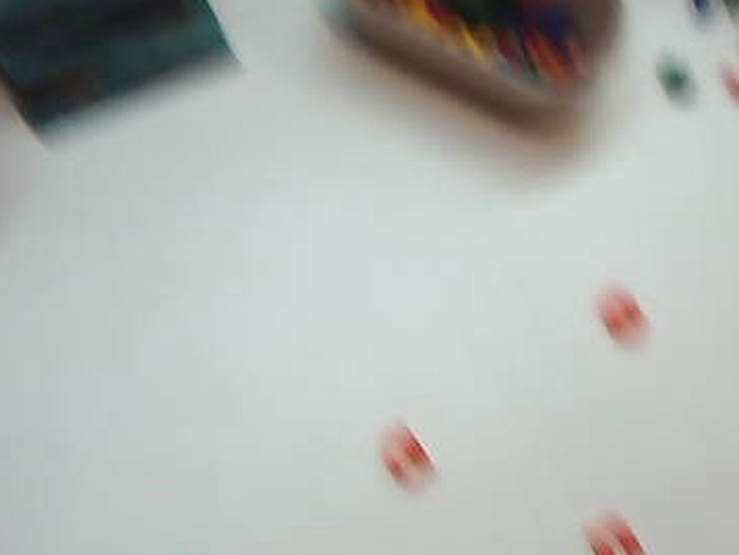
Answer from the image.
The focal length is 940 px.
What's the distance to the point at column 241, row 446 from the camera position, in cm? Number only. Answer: 48.4
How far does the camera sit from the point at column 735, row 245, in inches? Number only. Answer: 21.9
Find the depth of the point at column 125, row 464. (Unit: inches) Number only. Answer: 18.8
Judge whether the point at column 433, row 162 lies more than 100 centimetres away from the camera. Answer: no
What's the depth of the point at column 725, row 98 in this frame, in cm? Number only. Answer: 61.1
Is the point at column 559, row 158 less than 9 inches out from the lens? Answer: no
